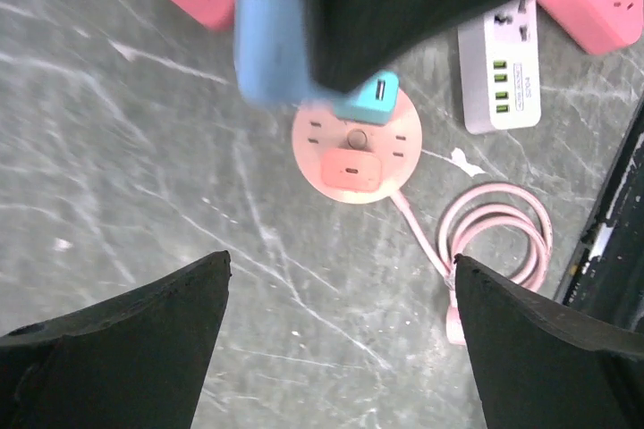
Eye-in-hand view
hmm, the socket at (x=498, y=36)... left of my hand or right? right
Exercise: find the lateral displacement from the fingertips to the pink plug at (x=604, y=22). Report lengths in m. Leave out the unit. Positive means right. 0.185
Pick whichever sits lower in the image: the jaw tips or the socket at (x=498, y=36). the jaw tips
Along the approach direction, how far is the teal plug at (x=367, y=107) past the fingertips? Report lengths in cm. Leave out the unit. 13.0
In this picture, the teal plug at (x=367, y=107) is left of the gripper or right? right
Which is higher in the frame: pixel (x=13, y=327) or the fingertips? the fingertips
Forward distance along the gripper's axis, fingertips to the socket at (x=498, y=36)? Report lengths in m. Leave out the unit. 0.196
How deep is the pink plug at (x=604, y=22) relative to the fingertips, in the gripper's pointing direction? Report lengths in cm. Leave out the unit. 20.7
